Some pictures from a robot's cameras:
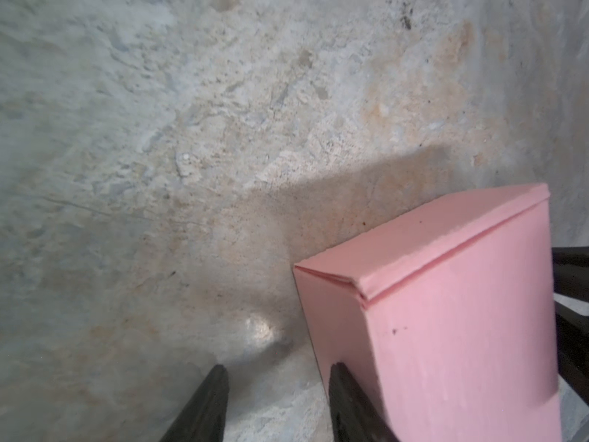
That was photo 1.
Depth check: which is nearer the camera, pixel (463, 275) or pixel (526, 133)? Pixel (463, 275)
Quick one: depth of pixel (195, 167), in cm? ~8.7 cm
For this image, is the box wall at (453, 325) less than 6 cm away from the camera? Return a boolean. False
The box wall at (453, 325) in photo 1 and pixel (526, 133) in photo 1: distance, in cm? ~16.4 cm
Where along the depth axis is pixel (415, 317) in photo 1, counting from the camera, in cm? ~7.9 cm
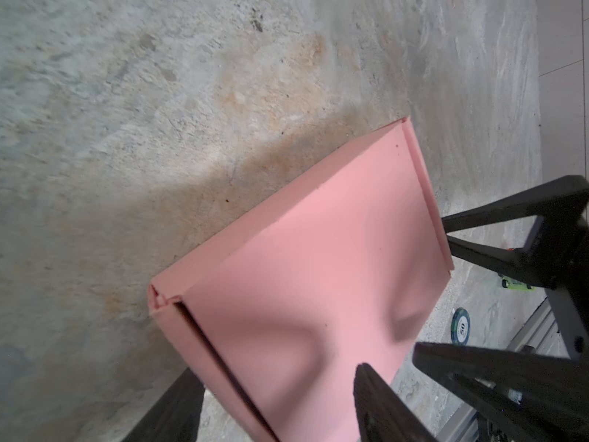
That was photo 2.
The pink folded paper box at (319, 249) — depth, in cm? ~10.4 cm
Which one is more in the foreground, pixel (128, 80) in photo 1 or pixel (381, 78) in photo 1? Pixel (128, 80) in photo 1
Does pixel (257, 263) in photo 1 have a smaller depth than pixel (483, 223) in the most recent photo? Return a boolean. True
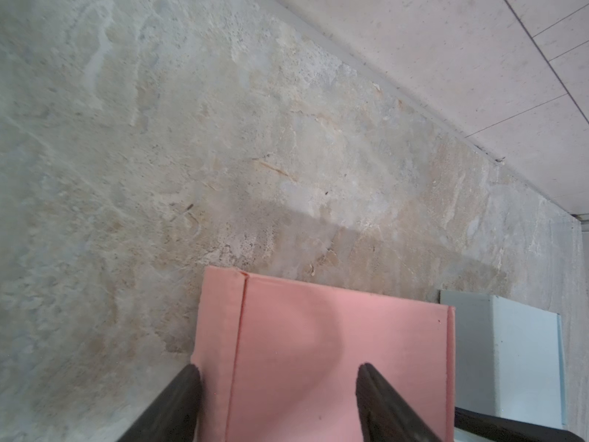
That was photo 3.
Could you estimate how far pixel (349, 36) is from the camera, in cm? ~21.3 cm
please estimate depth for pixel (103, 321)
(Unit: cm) ~9.6 cm
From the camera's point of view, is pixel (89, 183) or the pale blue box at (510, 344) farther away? The pale blue box at (510, 344)
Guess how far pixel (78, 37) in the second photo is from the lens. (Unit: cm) ~9.2 cm
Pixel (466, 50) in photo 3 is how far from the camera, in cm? ~23.0 cm
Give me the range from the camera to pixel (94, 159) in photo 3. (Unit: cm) ~10.3 cm
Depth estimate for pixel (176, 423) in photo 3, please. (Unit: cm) ~6.7 cm
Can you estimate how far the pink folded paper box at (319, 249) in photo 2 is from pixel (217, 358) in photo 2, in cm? ~5.4 cm
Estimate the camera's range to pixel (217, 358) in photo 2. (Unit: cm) ~7.6 cm
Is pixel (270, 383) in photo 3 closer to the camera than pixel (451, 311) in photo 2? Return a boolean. True
